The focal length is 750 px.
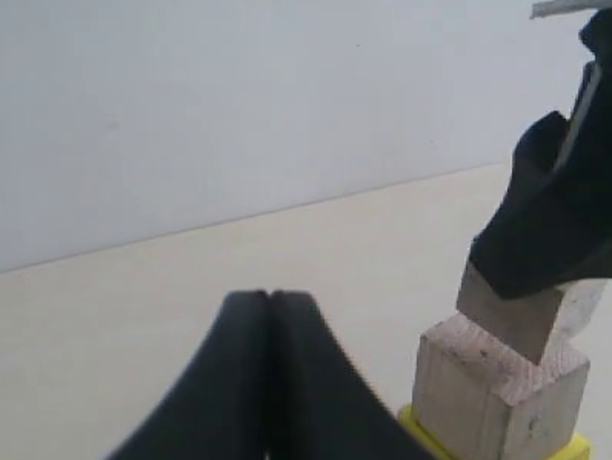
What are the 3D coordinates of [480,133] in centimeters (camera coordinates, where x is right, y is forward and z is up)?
(18.6, 81.1, 10.4)

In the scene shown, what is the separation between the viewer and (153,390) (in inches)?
21.82

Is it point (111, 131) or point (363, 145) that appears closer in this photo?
point (111, 131)

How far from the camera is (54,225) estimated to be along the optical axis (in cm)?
66.0

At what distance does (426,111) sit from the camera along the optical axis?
76.6cm

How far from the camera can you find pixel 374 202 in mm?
772

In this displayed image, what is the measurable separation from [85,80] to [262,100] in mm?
161

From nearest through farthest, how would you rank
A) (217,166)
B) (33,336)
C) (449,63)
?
(33,336) < (217,166) < (449,63)

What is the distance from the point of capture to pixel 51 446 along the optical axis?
1.674 ft

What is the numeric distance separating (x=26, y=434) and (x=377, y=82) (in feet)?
1.405

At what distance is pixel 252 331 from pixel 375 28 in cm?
62.4

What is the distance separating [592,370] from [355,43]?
1.093ft

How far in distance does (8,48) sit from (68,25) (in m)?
0.048

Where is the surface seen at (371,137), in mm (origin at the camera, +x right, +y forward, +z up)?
(65, 754, 92)

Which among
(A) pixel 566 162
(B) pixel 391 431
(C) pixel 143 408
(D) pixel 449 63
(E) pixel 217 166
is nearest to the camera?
(B) pixel 391 431

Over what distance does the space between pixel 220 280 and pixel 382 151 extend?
8.82 inches

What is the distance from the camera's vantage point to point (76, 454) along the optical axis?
0.507m

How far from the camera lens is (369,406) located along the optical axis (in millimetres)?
86

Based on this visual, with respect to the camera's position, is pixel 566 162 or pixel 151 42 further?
pixel 151 42

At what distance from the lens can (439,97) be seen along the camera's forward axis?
76.3 cm

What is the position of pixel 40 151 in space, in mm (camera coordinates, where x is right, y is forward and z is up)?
(-221, 618, 65)

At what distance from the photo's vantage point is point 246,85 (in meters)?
0.665

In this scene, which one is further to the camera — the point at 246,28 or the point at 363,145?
the point at 363,145
